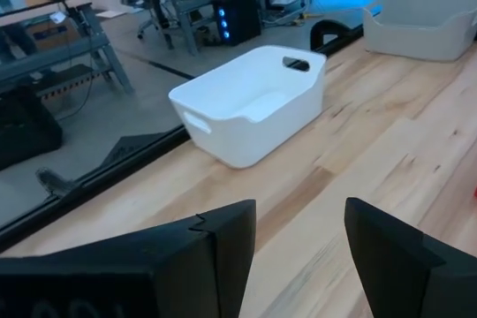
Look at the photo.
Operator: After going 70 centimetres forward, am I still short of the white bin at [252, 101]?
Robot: No
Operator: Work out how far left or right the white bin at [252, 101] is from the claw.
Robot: Left by 48 millimetres
